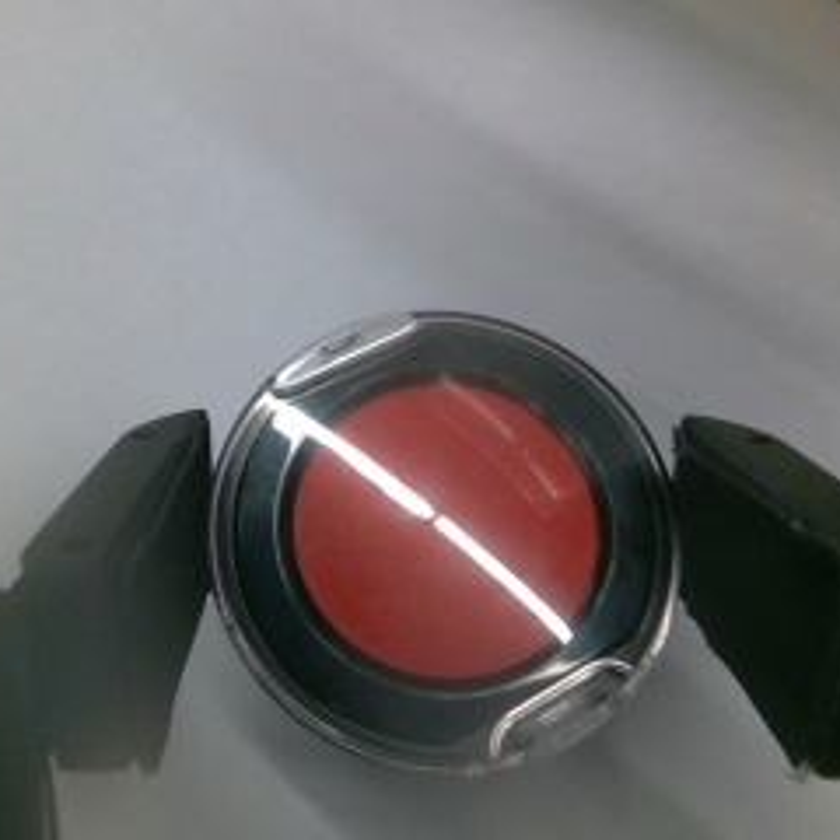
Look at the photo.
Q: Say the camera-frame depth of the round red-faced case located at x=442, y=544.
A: 0.082 m
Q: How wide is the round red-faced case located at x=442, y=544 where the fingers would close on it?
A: 0.052 m
